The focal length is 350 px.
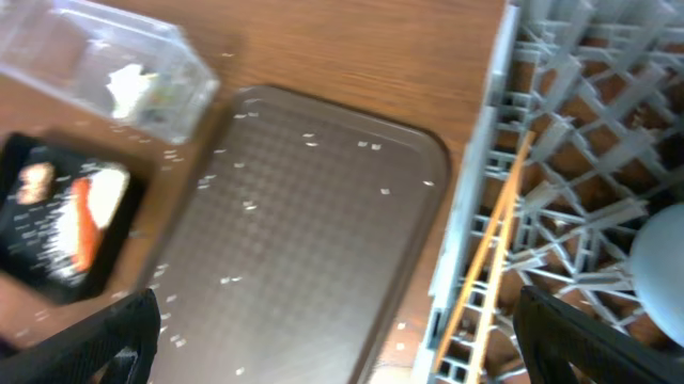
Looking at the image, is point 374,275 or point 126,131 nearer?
point 374,275

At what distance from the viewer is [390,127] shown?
0.394 m

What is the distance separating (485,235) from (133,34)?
1.731 feet

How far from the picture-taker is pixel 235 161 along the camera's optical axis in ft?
1.449

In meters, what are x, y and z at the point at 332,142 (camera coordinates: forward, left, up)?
(0.410, 0.007, 0.056)

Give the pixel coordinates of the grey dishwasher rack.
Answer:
(502,127)

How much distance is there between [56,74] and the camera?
0.592 meters

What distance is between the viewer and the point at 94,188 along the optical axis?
49.2 cm

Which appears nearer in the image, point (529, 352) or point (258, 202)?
point (529, 352)

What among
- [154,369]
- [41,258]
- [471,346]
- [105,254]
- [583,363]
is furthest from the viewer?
[41,258]

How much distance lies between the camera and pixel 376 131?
0.398 meters

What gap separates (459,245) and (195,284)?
1.025ft

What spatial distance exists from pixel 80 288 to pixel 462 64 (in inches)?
20.79

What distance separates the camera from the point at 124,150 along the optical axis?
19.77 inches

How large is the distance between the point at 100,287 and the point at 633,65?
64.8 cm

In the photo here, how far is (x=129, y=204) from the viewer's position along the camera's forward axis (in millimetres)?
451

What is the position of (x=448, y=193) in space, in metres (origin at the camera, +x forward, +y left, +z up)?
(0.358, -0.113, -0.004)

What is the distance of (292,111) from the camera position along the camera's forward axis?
0.437 meters
